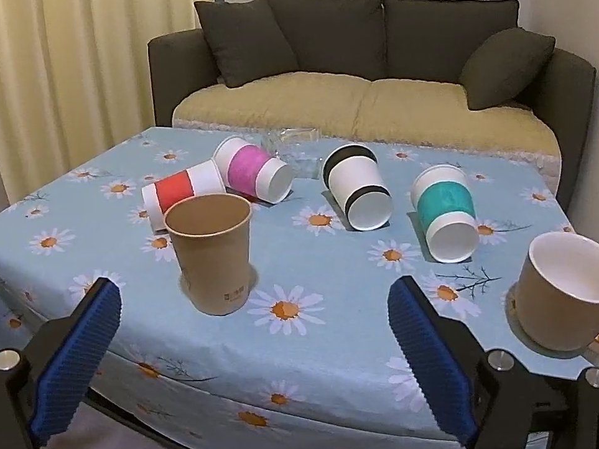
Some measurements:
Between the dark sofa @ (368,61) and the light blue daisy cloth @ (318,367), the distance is 134.5 centimetres.
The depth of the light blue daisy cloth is 25.8 centimetres.
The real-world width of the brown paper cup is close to 5.7 centimetres.
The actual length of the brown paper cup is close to 10.6 centimetres.
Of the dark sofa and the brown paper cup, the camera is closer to the brown paper cup.
